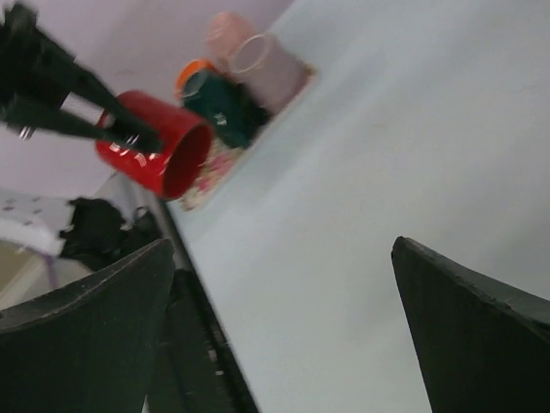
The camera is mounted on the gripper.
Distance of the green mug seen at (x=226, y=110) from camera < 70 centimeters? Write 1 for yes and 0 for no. 1
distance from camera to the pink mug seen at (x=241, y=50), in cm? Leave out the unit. 55.6
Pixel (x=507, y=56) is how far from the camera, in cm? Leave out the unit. 39.4
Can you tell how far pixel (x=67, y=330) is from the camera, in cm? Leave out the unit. 7.9
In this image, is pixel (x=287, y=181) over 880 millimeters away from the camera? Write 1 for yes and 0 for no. 0
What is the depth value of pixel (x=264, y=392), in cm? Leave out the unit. 40.0
